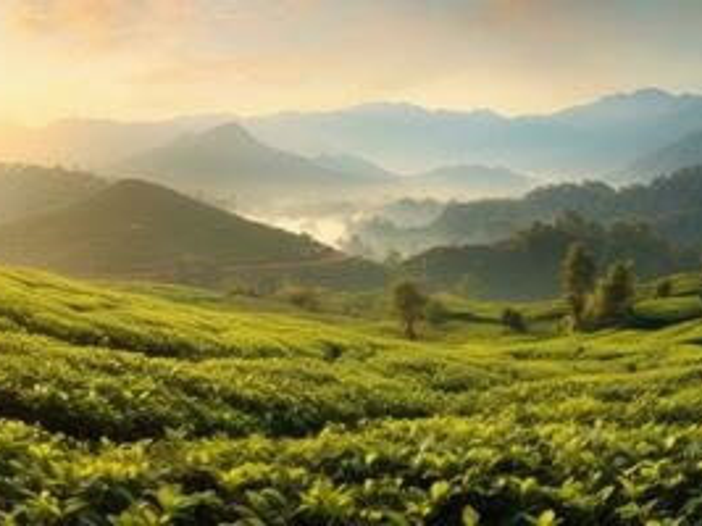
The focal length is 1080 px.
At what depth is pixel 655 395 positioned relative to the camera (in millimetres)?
36212

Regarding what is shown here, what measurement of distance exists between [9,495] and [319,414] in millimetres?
20620

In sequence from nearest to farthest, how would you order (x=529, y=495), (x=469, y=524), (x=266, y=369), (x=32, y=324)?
(x=469, y=524) → (x=529, y=495) → (x=266, y=369) → (x=32, y=324)

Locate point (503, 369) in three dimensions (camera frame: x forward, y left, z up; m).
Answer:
(62.17, -8.62, -6.06)

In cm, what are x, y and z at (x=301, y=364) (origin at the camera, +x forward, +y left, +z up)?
(4620, 218, -432)

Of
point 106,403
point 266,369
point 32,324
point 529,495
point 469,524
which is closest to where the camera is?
point 469,524

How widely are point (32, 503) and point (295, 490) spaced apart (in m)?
3.10

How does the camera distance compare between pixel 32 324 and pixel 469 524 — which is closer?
pixel 469 524

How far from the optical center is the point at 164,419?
85.4 ft

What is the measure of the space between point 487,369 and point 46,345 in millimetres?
29199

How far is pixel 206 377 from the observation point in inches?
1310

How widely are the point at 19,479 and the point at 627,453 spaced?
840 centimetres

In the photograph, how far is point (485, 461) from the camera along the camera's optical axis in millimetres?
14287

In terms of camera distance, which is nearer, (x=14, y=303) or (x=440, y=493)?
(x=440, y=493)

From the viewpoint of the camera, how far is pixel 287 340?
67.5 m

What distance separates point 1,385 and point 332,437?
10743 millimetres

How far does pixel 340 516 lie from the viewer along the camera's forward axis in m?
11.7

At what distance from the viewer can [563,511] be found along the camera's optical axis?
41.8ft

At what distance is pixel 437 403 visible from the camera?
4031 centimetres

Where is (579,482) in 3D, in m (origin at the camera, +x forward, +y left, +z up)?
(13.39, -2.78, -2.69)

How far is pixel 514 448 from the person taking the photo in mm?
14952

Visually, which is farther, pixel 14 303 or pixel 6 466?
pixel 14 303

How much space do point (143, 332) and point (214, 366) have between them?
44.7 feet
